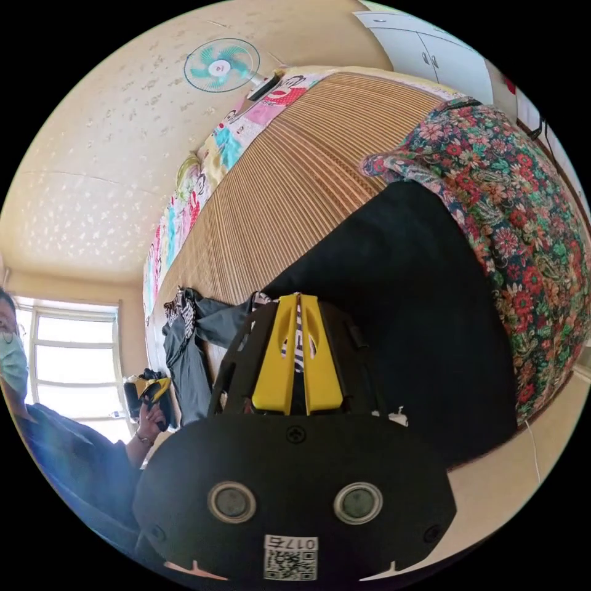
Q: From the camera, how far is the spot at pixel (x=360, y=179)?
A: 0.215 m.
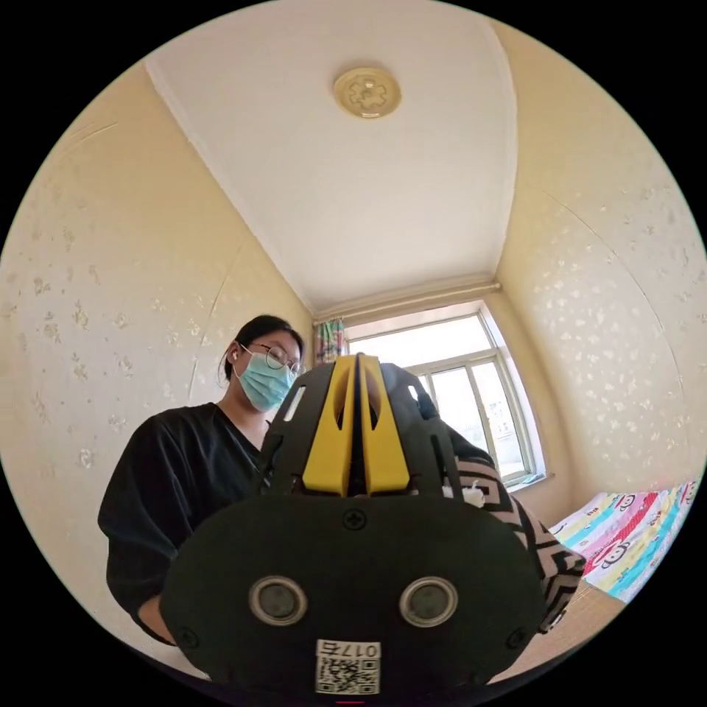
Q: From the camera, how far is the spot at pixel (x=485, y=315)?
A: 1.980 m.
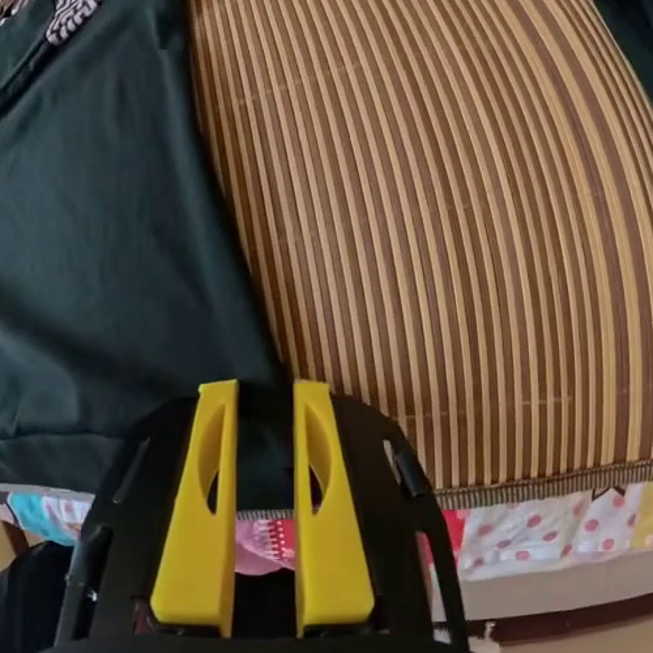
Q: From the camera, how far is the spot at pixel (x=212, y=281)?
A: 0.183 m.
